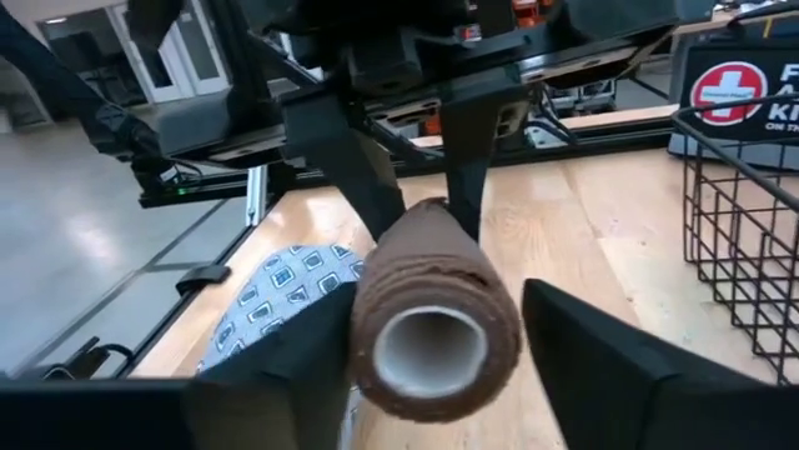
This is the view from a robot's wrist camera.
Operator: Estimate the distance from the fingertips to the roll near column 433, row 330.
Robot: 1.0 in
